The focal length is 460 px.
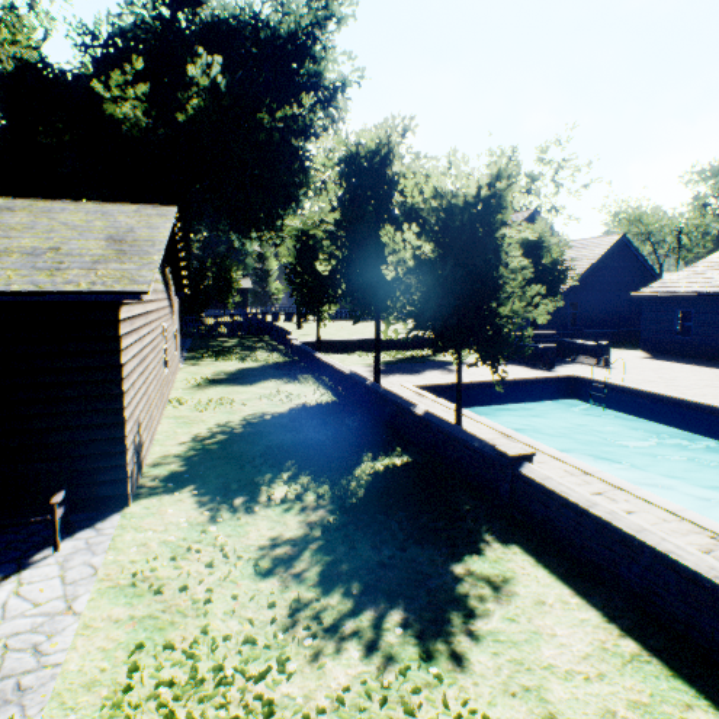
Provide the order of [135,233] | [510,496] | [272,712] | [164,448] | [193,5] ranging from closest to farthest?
[272,712] → [510,496] → [135,233] → [164,448] → [193,5]

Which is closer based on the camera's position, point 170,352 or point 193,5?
point 170,352

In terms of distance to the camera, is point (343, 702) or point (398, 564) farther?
point (398, 564)

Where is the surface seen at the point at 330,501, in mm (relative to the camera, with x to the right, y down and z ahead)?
(-492, 2353, 7836)

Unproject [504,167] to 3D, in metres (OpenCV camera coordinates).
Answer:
(3.15, -4.18, 9.98)

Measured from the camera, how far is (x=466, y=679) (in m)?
4.31

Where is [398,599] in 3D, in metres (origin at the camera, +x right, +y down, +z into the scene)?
(0.44, 2.70, 5.39)

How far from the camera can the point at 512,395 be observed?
62.2 ft

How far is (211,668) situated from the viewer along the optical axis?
4.36 metres

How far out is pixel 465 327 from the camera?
9.60 meters

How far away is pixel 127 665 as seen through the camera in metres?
4.43

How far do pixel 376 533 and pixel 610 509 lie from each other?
120 inches

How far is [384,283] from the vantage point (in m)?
15.2

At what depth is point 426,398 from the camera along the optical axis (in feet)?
50.4

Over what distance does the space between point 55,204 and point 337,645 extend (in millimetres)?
11606

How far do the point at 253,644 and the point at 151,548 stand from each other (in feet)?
8.17

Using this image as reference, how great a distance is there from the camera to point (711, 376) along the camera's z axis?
19294mm

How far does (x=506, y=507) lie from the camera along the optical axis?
749cm

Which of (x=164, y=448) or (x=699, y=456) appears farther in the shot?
(x=699, y=456)

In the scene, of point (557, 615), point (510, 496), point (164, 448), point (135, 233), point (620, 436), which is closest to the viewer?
point (557, 615)

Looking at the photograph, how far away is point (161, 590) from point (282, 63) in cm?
5350

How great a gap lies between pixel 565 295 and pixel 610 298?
4.21 meters

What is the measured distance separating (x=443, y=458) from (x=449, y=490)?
125cm
